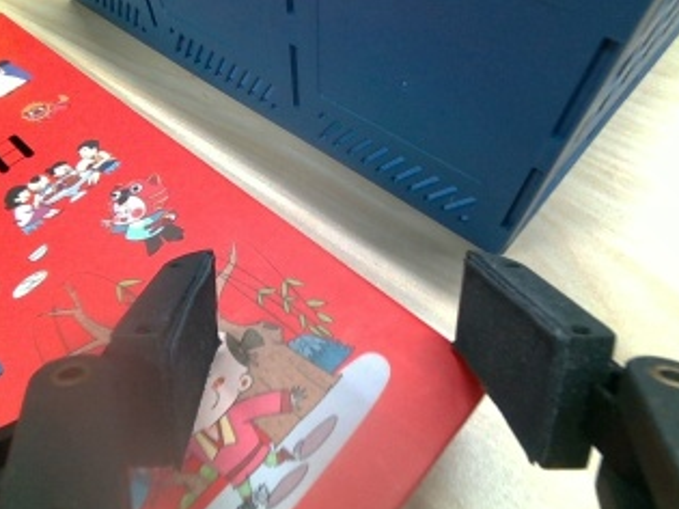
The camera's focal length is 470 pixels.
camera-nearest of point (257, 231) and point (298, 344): point (298, 344)
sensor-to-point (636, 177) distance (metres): 0.178
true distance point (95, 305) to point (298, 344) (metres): 0.049
